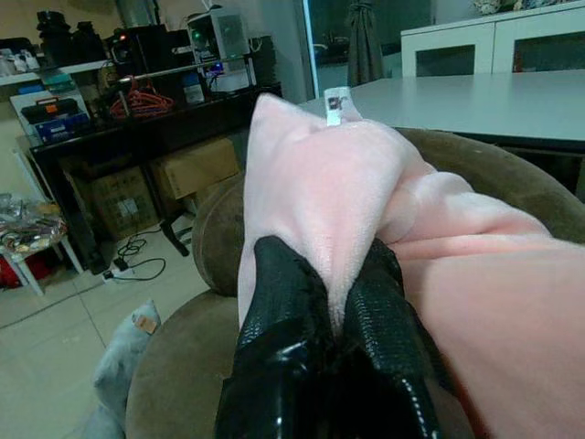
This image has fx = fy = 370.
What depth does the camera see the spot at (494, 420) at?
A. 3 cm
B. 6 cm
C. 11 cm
B
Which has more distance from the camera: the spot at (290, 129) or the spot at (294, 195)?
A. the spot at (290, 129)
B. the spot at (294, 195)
A
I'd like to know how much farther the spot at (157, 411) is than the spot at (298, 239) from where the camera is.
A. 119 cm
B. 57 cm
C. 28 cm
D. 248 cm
B
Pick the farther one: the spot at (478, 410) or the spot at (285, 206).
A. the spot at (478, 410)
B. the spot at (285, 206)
B
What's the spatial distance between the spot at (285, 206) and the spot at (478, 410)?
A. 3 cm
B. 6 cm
B
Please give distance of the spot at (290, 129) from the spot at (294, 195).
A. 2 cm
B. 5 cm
B
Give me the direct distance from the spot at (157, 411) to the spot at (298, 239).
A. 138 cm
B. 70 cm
B
